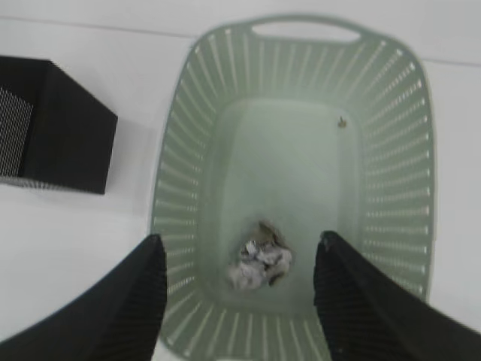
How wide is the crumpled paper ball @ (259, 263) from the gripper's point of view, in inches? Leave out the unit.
1.5
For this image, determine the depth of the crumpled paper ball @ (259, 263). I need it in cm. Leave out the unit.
28.2
